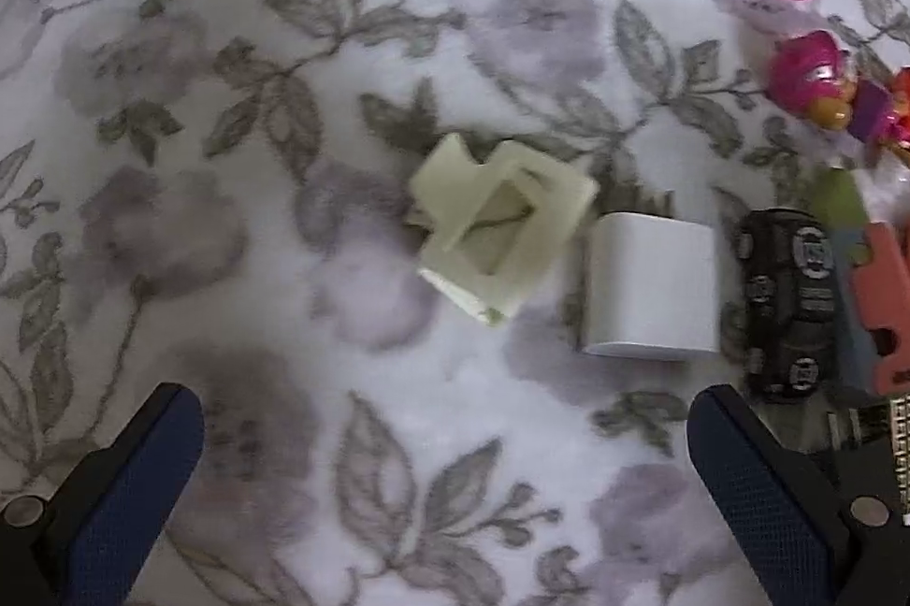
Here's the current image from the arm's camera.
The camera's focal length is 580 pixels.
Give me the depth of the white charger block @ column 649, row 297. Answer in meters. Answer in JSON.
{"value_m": 0.164}
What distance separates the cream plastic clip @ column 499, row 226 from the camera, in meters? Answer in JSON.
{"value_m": 0.174}
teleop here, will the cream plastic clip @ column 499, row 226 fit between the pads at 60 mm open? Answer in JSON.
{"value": true}
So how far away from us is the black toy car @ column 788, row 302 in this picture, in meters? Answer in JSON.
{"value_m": 0.170}
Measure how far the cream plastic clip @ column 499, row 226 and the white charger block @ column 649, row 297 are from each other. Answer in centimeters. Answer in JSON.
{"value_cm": 5.1}
